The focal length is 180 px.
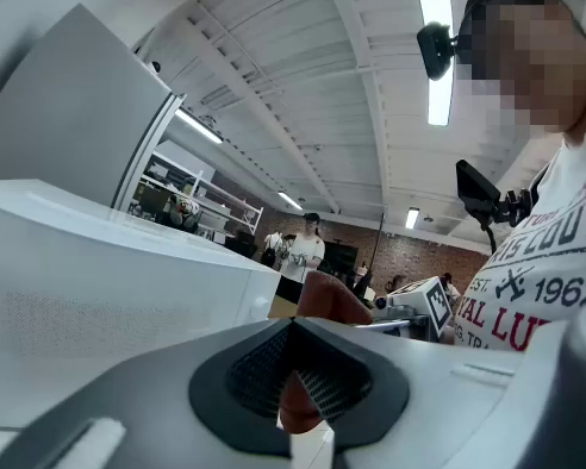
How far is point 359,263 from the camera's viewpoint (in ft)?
15.029

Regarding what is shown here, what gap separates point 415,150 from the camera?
7.083 feet

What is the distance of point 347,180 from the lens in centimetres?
373.9

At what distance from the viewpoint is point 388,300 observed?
0.767ft

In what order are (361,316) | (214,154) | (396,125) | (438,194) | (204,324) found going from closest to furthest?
(361,316) < (204,324) < (396,125) < (438,194) < (214,154)

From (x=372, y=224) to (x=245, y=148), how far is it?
12.489ft

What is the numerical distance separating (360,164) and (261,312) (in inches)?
130.53

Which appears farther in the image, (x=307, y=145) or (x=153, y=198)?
(x=307, y=145)

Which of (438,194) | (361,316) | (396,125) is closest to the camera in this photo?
(361,316)

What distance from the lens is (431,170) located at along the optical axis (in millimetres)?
2390

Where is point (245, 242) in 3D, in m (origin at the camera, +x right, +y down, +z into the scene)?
(-0.849, 0.140, 3.172)

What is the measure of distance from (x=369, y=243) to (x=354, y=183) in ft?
5.785

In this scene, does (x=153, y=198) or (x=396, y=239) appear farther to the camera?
(x=396, y=239)

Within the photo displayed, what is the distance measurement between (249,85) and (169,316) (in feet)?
8.981

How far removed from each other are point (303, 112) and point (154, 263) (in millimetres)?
2733

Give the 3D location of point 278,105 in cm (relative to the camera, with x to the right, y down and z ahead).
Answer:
(-20.3, -183.8, 221.6)

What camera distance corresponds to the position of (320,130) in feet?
8.234

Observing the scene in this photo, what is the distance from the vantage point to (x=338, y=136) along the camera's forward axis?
251.4 centimetres

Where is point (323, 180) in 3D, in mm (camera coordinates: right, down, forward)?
(723, -1286, 4125)

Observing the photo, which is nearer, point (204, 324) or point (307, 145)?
point (204, 324)

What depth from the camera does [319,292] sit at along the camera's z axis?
0.526 feet

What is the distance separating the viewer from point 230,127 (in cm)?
304.8

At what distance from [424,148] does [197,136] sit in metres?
4.240
